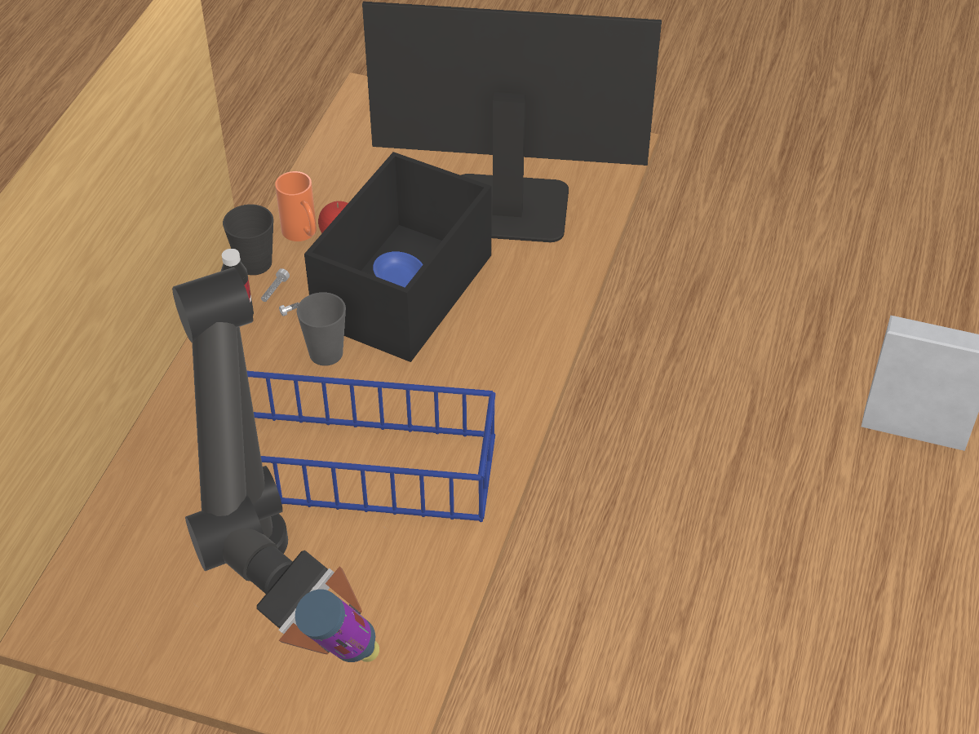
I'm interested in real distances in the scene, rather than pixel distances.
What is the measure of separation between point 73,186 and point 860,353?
1.940 metres

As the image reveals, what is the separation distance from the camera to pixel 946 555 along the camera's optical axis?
3.430m

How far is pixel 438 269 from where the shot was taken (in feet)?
8.765

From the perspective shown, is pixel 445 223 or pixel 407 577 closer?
pixel 407 577

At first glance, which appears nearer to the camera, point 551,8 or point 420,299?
point 420,299

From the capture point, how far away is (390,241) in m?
2.907

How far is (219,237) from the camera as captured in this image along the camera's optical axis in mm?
3640

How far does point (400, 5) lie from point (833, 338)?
166.5 centimetres

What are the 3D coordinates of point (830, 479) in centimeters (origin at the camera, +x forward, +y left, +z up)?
(357.2, -77.9, -25.6)

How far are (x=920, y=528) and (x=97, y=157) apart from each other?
75.99 inches

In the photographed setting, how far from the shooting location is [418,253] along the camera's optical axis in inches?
113.62

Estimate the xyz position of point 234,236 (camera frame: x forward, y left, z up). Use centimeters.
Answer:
(276.8, 45.1, 23.0)

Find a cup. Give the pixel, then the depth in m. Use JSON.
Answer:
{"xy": [323, 326], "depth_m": 2.614}

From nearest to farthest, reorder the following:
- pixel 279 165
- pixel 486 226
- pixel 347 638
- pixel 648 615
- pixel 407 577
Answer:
1. pixel 347 638
2. pixel 407 577
3. pixel 486 226
4. pixel 648 615
5. pixel 279 165

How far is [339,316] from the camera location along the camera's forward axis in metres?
2.681

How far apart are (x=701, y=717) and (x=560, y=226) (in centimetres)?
104.2

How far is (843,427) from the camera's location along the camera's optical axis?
3.674m

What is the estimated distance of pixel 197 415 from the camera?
2.026 meters
